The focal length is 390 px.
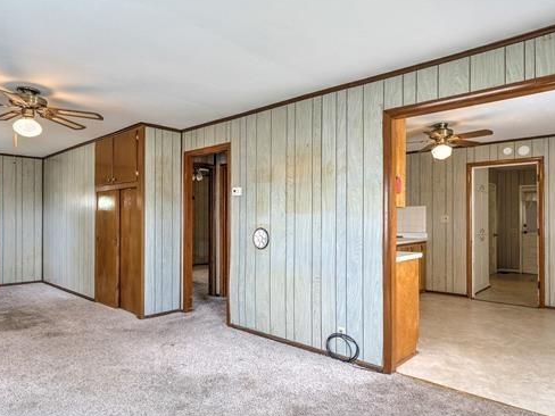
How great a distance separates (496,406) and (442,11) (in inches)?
104

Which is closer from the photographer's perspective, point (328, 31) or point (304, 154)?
point (328, 31)

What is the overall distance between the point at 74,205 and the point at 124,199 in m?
1.77

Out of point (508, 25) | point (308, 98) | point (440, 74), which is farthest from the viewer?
point (308, 98)

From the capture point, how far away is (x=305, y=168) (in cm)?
397

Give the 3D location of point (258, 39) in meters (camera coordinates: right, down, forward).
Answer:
(-0.14, -1.19, 2.72)

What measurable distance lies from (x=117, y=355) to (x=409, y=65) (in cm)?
367

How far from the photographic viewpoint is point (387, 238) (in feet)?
10.9

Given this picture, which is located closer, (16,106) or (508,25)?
(508,25)

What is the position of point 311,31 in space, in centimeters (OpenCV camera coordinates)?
(22, -119, 263)

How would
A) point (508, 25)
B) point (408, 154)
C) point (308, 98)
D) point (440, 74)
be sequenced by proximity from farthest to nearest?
point (408, 154)
point (308, 98)
point (440, 74)
point (508, 25)

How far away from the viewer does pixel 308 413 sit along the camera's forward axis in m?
2.61

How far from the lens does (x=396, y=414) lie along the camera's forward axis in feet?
8.68

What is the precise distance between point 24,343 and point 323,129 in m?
3.77

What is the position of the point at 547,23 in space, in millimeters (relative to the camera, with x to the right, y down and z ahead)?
(1713, -1178, 2610)

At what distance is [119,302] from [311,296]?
9.83ft

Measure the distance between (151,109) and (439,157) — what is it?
3.74m

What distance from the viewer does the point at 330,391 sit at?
2.95m

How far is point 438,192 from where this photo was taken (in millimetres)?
7114

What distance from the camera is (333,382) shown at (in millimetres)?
3116

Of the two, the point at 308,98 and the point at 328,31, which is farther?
the point at 308,98

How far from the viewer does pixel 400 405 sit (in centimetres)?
277

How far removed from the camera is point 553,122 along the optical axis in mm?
5346
